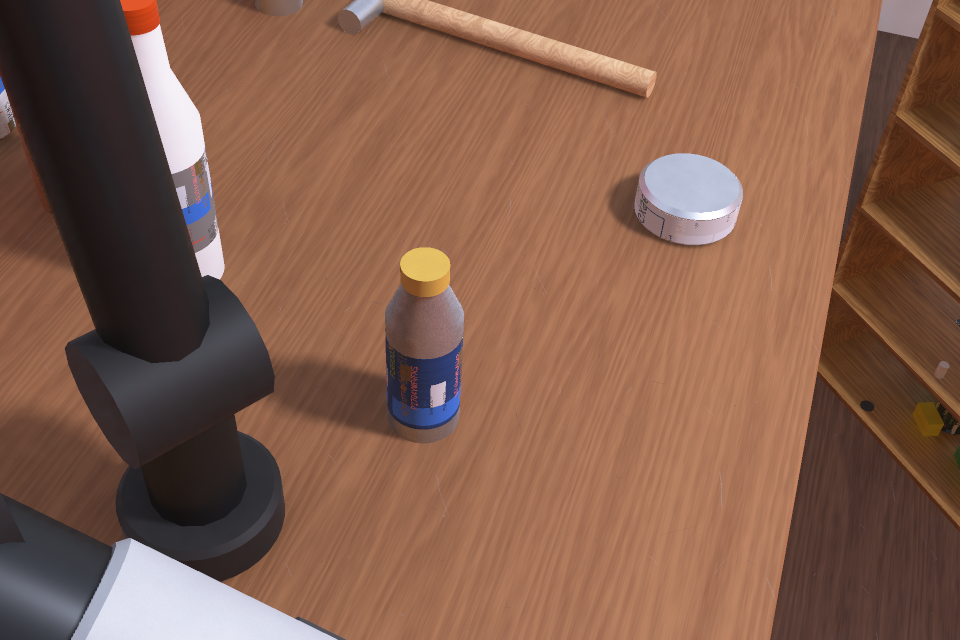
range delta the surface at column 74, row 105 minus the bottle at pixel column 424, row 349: -8 in
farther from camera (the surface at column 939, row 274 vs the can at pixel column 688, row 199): the surface at column 939, row 274
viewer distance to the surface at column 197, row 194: 31 in
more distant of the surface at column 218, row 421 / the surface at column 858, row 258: the surface at column 858, row 258
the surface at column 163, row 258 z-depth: 21 in
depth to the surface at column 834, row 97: 42 in
